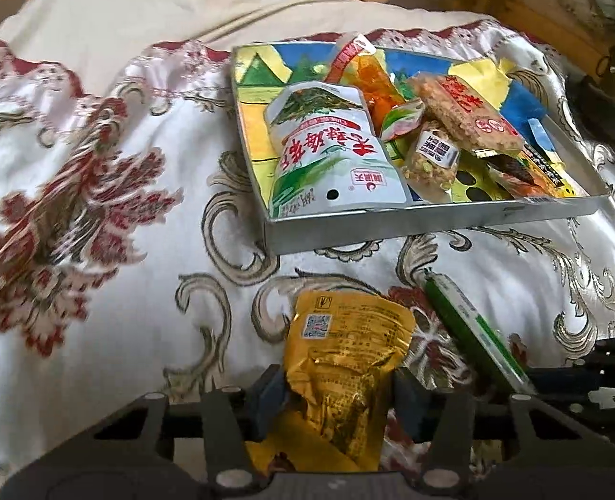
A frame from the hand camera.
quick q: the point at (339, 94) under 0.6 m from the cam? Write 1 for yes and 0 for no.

1

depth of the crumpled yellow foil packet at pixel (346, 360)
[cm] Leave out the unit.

13.5

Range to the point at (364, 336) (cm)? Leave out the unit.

14.1

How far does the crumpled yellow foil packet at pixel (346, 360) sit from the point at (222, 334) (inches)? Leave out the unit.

2.7

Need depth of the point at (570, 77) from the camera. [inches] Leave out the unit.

14.2

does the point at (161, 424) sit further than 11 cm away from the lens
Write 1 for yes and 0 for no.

0

